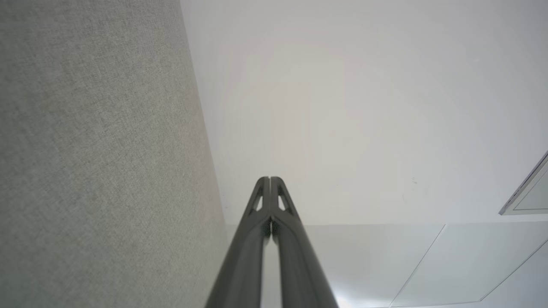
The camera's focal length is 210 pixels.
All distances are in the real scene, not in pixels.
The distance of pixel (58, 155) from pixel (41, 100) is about 4 centimetres.
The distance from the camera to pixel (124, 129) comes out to 19 centimetres.
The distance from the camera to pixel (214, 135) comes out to 64 centimetres.
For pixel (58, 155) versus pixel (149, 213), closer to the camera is pixel (58, 155).
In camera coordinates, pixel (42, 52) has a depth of 12 centimetres.
